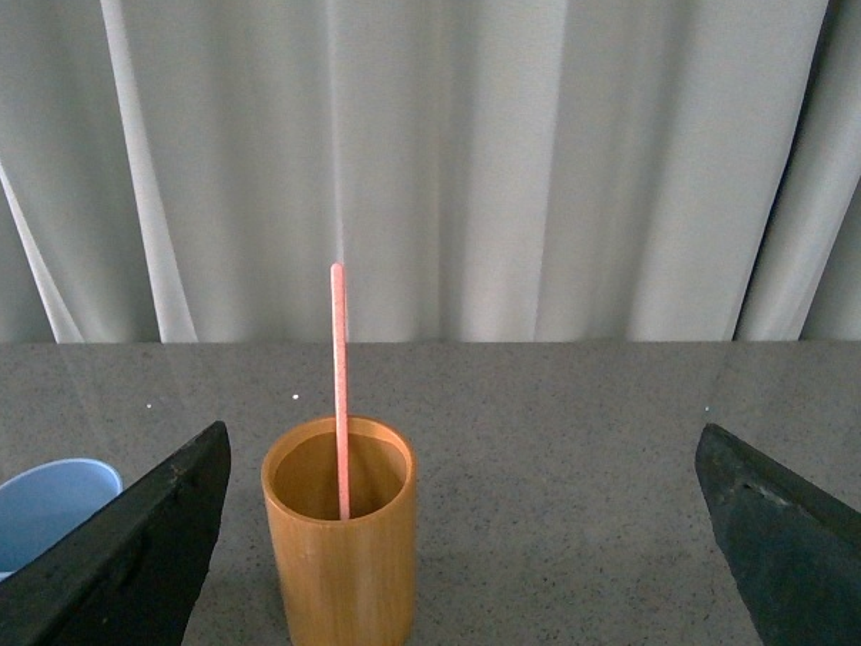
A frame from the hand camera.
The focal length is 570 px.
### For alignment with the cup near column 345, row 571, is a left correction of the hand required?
yes

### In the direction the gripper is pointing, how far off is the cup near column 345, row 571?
10.2cm

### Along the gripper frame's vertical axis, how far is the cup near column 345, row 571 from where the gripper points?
down: 18.3cm

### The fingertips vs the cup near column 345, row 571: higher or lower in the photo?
higher

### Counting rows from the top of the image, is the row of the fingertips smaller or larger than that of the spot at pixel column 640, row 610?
smaller

